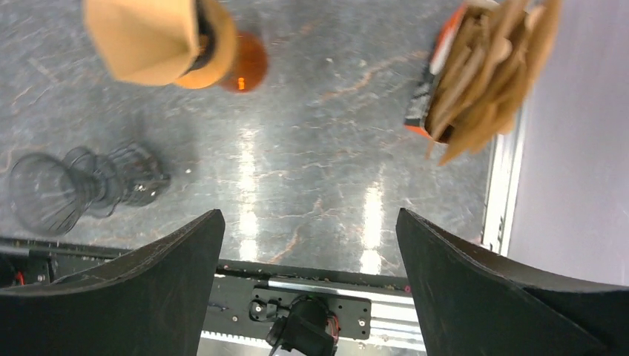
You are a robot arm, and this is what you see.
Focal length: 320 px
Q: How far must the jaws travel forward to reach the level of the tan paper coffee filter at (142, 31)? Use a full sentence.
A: Along where the gripper points, the separation between its tips and the tan paper coffee filter at (142, 31) is 23.6cm.
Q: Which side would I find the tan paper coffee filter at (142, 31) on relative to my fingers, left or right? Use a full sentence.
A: To grasp the tan paper coffee filter at (142, 31), the jaws have to slide left.
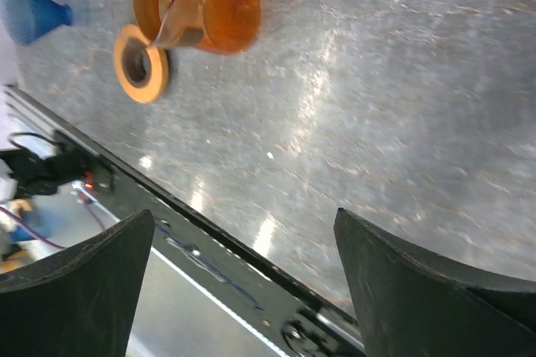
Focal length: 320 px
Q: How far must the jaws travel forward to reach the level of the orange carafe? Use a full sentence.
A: Along where the gripper points, the separation between its tips and the orange carafe is 22.7cm.
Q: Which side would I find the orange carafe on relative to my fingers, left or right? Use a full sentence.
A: To grasp the orange carafe, the jaws have to slide left.
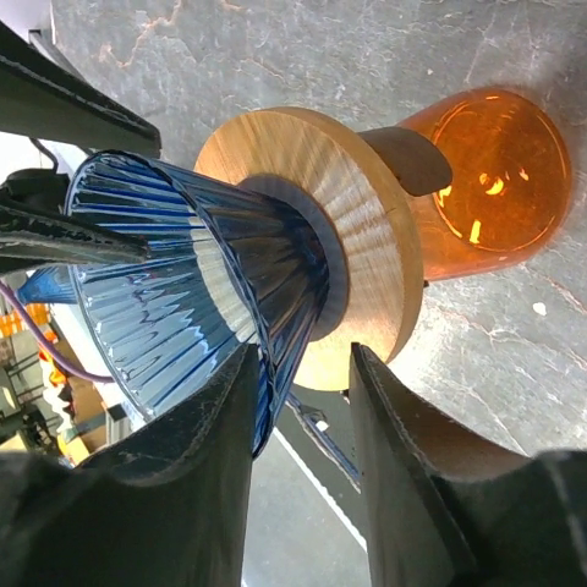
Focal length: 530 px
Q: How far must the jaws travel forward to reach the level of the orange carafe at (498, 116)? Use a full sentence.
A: Along where the gripper points, the separation between its tips and the orange carafe is 14.0cm.
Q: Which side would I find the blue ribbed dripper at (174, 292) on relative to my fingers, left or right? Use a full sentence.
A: To grasp the blue ribbed dripper at (174, 292), the jaws have to slide left.
